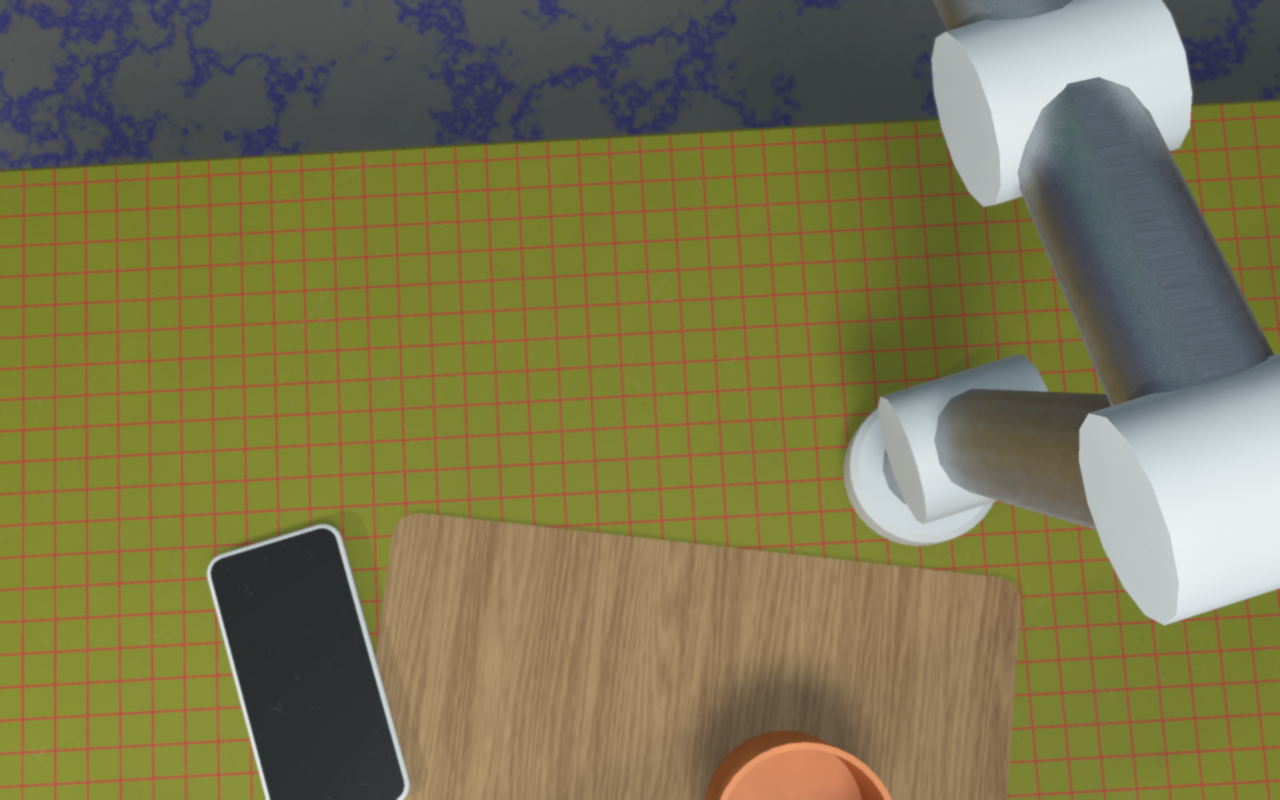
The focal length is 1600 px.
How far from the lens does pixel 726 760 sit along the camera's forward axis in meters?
0.82

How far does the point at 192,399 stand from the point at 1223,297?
58.9 cm

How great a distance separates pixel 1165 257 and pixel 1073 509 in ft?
0.33

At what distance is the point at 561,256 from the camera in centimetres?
88.5

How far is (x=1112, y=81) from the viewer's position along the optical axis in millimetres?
507

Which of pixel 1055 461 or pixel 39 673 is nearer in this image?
pixel 1055 461

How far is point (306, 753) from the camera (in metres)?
0.83

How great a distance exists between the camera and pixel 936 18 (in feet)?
5.43

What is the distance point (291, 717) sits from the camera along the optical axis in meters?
0.84

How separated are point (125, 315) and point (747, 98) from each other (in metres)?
0.90

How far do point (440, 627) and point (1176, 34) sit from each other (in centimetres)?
50.1

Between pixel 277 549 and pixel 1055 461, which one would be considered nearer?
pixel 1055 461

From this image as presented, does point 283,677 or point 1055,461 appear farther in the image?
point 283,677

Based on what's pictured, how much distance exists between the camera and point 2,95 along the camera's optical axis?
164.4 centimetres

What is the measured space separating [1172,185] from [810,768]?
1.462ft

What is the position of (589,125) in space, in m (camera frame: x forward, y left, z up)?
(1.638, 0.052, 0.281)

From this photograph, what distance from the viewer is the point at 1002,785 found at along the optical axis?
0.84 m

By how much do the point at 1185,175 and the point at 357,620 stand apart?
516mm

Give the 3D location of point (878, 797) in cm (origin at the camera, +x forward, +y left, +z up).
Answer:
(75.7, -11.3, -18.8)

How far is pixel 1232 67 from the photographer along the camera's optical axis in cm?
164.6

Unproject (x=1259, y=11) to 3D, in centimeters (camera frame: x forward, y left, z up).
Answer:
(165.5, -64.2, 40.2)
